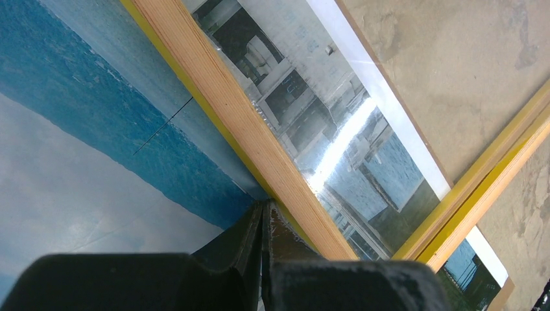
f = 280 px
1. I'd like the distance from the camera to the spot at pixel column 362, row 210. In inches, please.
7.2 inches.
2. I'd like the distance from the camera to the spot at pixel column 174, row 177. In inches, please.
5.2 inches.
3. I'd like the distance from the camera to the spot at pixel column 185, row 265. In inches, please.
1.3 inches.
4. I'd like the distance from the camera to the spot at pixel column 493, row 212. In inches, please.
10.0 inches.
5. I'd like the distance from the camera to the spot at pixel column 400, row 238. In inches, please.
7.9 inches.
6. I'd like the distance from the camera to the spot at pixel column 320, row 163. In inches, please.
6.5 inches.
